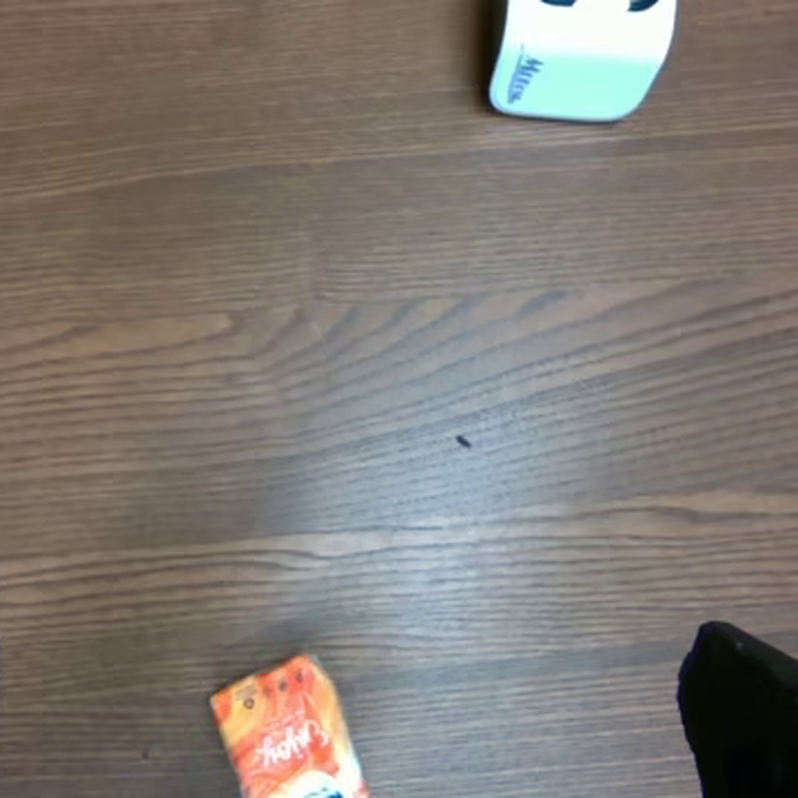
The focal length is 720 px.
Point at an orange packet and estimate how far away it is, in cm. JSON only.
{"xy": [278, 712], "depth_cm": 32.2}
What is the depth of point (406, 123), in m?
0.428
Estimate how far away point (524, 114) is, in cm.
42.4
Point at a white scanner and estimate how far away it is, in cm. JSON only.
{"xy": [584, 47], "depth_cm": 38.1}
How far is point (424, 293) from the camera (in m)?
0.402
